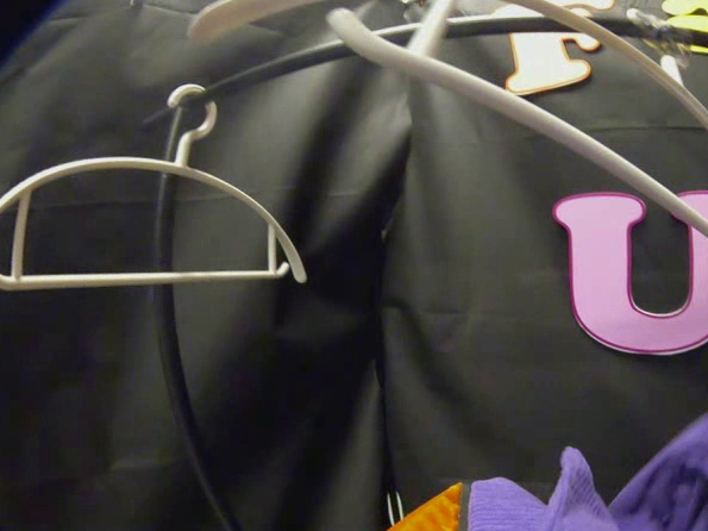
Q: Judge whether the spot at pixel (507, 369) lies more than 20 centimeters away from the camera.
A: Yep
Q: Judge whether the spot at pixel (665, 47) lies more than 7 centimeters away from the camera.
A: Yep
Q: Judge whether the spot at pixel (384, 191) lies more than 130 centimeters away from the camera.
A: Nope
